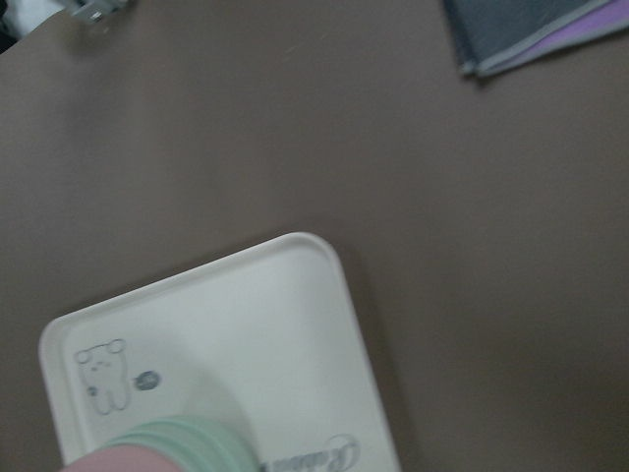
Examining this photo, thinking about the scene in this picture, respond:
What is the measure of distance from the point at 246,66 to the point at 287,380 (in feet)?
0.84

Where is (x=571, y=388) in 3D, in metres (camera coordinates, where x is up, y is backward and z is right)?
(-0.101, -0.297, 0.168)

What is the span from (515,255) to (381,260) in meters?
0.09

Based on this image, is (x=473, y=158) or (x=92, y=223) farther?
(x=92, y=223)

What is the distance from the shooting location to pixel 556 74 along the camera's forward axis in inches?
11.77

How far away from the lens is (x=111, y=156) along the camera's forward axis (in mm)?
419

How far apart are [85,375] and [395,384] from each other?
293 millimetres

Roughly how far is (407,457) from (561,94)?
0.27 metres

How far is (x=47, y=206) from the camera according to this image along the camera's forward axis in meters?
0.45

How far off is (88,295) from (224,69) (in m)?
0.24

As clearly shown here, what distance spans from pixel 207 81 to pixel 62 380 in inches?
12.31

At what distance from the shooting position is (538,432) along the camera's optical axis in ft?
1.00

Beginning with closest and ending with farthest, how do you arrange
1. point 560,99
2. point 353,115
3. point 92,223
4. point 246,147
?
point 560,99 → point 353,115 → point 246,147 → point 92,223

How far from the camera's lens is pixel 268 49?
367mm

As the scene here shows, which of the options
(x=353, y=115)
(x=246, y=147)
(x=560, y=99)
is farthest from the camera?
(x=246, y=147)

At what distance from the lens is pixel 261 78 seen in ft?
1.21

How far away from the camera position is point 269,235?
36.7 cm

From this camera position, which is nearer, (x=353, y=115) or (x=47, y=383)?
(x=353, y=115)

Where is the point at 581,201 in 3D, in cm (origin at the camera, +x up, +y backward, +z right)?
(2.2, -29.5, 17.3)

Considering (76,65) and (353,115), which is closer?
(353,115)

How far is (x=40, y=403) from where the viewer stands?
1.472ft

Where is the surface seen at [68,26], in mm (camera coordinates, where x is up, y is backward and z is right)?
(201, -437, -239)

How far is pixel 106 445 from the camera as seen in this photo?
29.7 cm
